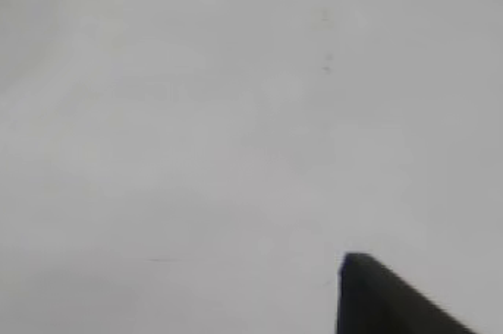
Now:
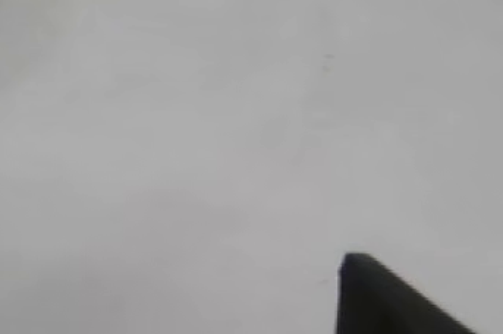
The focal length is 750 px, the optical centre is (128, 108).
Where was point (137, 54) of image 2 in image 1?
[137, 55]
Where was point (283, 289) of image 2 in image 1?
[284, 290]
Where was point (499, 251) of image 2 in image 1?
[500, 252]
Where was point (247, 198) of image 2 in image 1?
[247, 199]
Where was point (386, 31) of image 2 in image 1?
[387, 31]
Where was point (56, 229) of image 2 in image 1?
[56, 230]
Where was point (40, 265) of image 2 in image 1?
[40, 266]
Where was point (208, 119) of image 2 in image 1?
[209, 120]
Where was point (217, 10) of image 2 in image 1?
[218, 11]
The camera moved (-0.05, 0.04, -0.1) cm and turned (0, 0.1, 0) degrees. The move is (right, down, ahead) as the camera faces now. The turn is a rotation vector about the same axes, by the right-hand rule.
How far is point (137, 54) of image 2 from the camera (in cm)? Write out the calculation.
In image 1: (137, 55)
Lens distortion: small
Without the rotation = (137, 55) rotated by (0, -0.1, 0) degrees = (136, 55)
Shift in x = 136 - 137 = -1 px, too small to triangulate
Depth by eye ≈ 43.4 cm
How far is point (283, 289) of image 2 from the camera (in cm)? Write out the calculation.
In image 1: (284, 290)
Lens distortion: small
Without the rotation = (284, 290) rotated by (0, -0.1, 0) degrees = (283, 290)
Shift in y = 290 - 289 = 1 px, too small to triangulate
Depth by eye ≈ 34.1 cm
